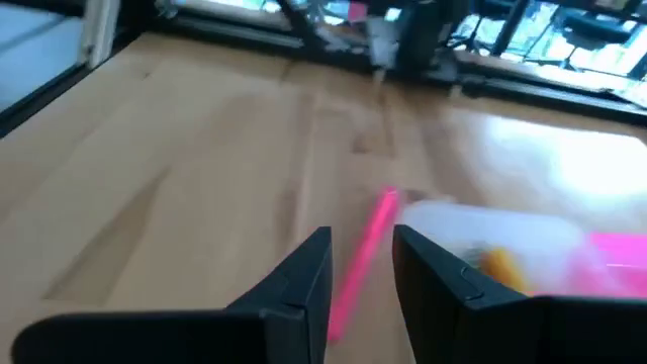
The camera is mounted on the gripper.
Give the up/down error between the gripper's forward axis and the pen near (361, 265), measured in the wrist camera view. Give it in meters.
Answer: 0.072 m down.
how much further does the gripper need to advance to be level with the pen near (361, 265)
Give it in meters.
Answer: 0.091 m.
